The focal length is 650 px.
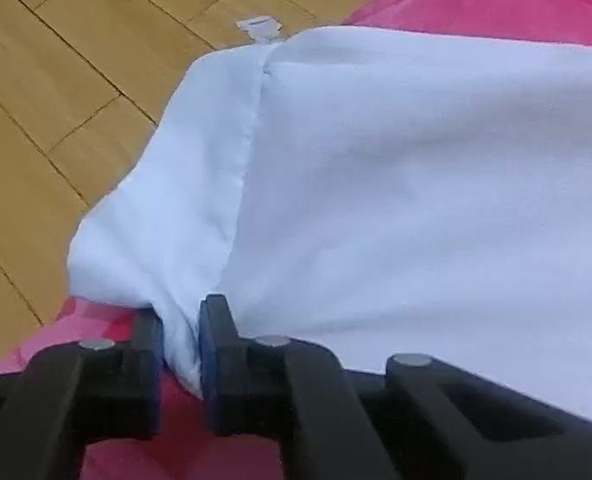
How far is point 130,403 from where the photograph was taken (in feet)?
0.297

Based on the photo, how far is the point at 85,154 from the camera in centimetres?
77.7

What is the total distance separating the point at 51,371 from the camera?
85mm

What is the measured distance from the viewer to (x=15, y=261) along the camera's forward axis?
720 mm

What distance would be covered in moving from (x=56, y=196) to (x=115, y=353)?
0.709 meters

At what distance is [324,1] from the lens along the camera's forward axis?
872 millimetres

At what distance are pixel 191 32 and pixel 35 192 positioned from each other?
0.310 meters

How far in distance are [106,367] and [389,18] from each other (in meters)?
0.177

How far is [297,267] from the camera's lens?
0.166 meters

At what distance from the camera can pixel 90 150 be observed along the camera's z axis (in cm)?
77.8

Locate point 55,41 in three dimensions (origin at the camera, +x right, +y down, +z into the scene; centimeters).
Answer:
(-34.2, -28.4, 84.5)

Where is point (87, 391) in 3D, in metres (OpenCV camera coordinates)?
(-0.029, 0.022, 0.087)

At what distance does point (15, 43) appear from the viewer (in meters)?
0.846

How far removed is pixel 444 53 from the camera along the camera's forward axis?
189mm

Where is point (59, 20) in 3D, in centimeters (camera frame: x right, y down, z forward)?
(-34.5, -32.2, 86.1)
